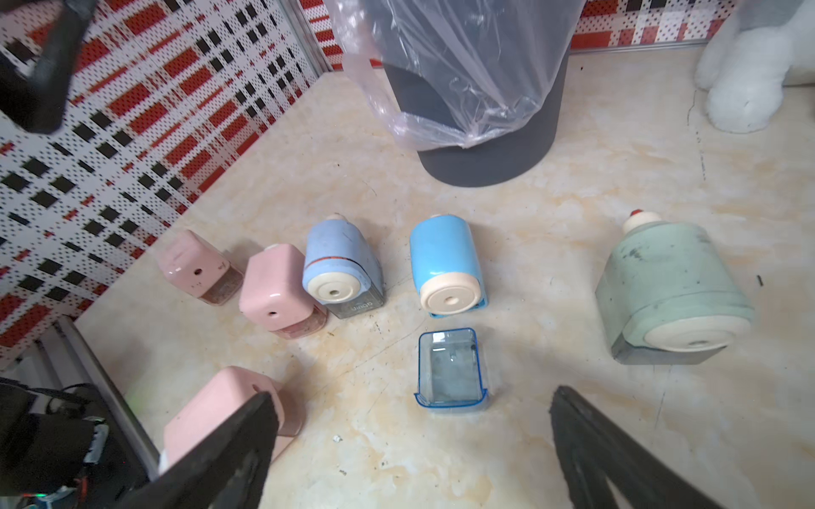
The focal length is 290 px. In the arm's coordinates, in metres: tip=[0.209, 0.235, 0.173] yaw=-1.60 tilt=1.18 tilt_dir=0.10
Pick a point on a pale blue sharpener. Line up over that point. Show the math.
Pale blue sharpener: pixel (448, 280)
Where the gripper would land: (476, 465)
Error right in the picture ≈ 0.003 m
Error up in the picture ≈ 0.103 m
Picture right, in the arm's axes = (cos(yaw), sin(yaw)) = (cos(-1.60), sin(-1.60)) = (-0.029, -1.000)
Picture up, in the arm's axes = (-sin(yaw), cos(yaw)) = (1.000, -0.029)
Move = error right · picture right + error up · picture up = 0.003 · (-0.029, -1.000) + 0.103 · (1.000, -0.029) = (0.103, -0.006) m
New position = tip + move = (0.209, 0.235) + (0.103, -0.006) = (0.312, 0.229) m
Length of the move = √(0.103² + (-0.006)²) = 0.103 m
Lined up to begin with (within 0.02 m)? 0.103 ≥ 0.02, so no
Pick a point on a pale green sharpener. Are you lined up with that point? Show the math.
Pale green sharpener: pixel (675, 306)
Where the gripper would land: (476, 465)
Error right in the picture ≈ 0.130 m
Error up in the picture ≈ 0.060 m
Picture right, in the arm's axes = (cos(yaw), sin(yaw)) = (cos(-1.60), sin(-1.60)) = (-0.029, -1.000)
Picture up, in the arm's axes = (-sin(yaw), cos(yaw)) = (1.000, -0.029)
Move = error right · picture right + error up · picture up = 0.130 · (-0.029, -1.000) + 0.060 · (1.000, -0.029) = (0.056, -0.132) m
New position = tip + move = (0.209, 0.235) + (0.056, -0.132) = (0.265, 0.103) m
Length of the move = √(0.056² + (-0.132)²) = 0.143 m
Lined up (within 0.02 m)? 0.143 ≥ 0.02, so no
